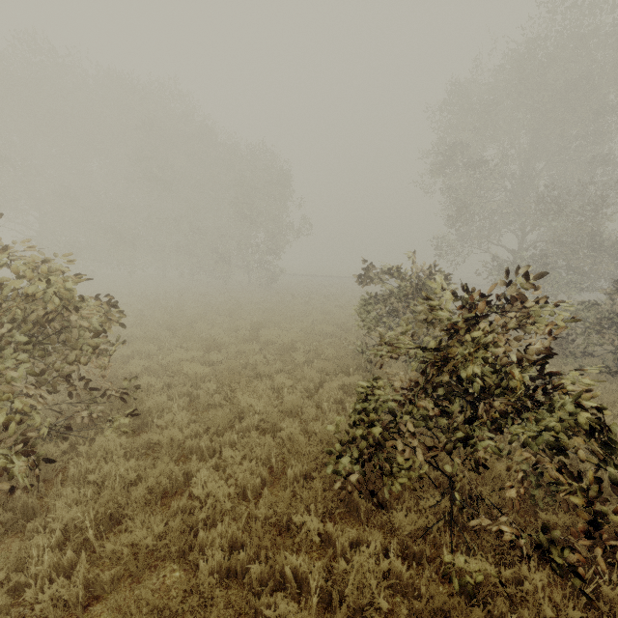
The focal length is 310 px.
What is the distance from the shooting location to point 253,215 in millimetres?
23359

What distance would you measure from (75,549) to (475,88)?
29133mm

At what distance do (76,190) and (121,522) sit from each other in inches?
1206

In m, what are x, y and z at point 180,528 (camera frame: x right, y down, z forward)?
(-1.59, 2.71, 3.81)

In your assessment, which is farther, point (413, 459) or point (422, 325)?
point (422, 325)

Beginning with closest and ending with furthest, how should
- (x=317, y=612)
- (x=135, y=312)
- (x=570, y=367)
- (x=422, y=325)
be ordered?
(x=317, y=612)
(x=422, y=325)
(x=570, y=367)
(x=135, y=312)

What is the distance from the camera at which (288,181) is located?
2458cm

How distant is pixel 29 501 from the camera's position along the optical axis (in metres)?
4.11

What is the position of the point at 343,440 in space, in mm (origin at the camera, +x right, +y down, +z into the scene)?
(473, 1818, 4262)

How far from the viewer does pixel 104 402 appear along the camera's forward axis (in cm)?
600

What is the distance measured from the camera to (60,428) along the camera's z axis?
217 inches

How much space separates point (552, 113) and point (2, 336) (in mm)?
24551

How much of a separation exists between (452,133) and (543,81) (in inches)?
278

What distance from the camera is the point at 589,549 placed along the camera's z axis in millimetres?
3400

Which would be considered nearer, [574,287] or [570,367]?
[570,367]

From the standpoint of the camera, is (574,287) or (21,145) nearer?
(574,287)

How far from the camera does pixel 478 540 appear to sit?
147 inches

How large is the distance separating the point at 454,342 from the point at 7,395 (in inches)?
212

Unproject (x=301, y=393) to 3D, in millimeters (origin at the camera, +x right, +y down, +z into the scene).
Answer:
(-188, 2196, 8031)

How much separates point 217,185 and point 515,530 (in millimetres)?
28593

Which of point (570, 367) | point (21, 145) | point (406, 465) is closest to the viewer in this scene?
point (406, 465)

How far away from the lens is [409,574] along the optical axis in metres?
3.40

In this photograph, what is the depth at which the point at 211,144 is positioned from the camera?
26750mm
